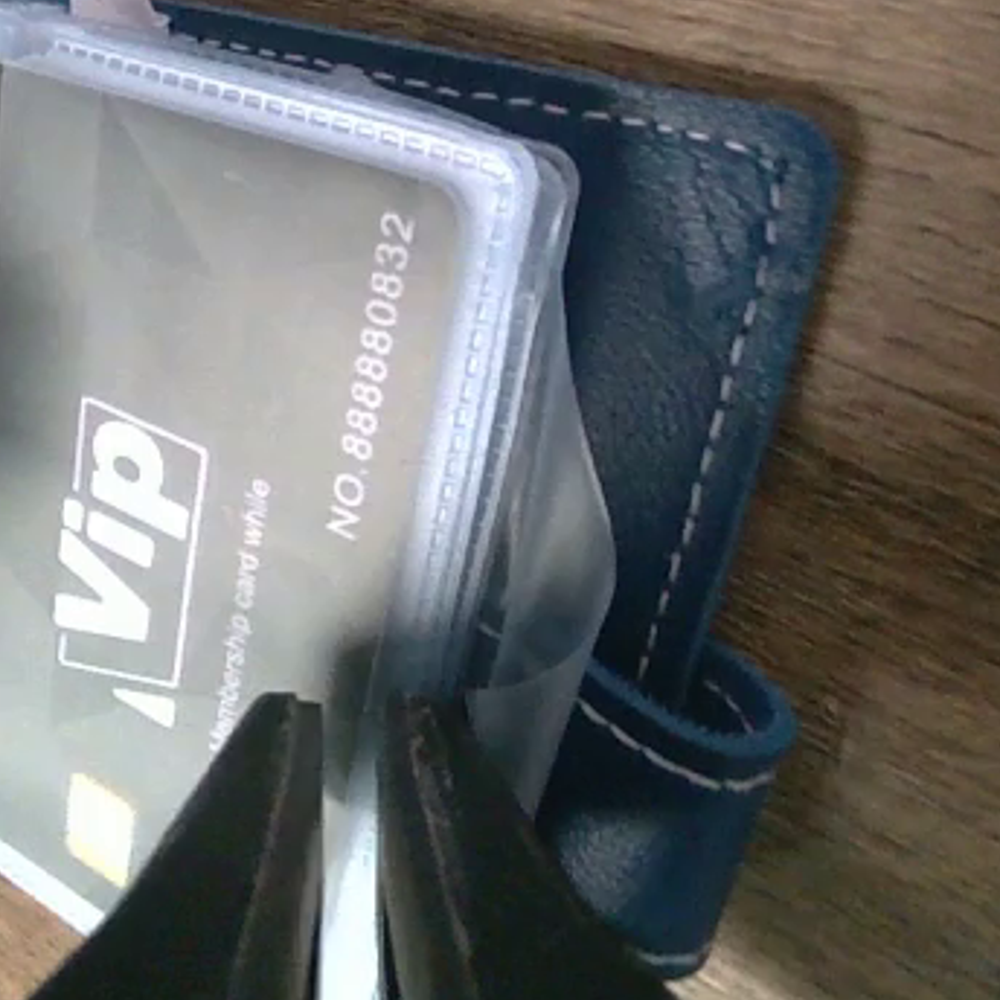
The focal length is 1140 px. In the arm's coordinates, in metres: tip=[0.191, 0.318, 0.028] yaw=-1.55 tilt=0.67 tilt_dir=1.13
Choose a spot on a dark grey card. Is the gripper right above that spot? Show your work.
Dark grey card: pixel (199, 312)
Going straight down, the gripper lands at: (358, 758)
Offset right in the picture ≈ -0.016 m
Offset up in the picture ≈ 0.037 m
Picture right, in the arm's axes = (cos(yaw), sin(yaw)) = (cos(-1.55), sin(-1.55)) = (0.021, -1.000)
Picture up, in the arm's axes = (-sin(yaw), cos(yaw)) = (1.000, 0.021)
Move = offset right × picture right + offset up × picture up = -0.016 × (0.021, -1.000) + 0.037 × (1.000, 0.021) = (0.037, 0.017) m
Goal = tip + move = (0.191, 0.318) + (0.037, 0.017) = (0.228, 0.335) m
Length of the move = √(0.037² + 0.017²) = 0.041 m
Lined up (within 0.02 m)? 0.041 ≥ 0.02, so no
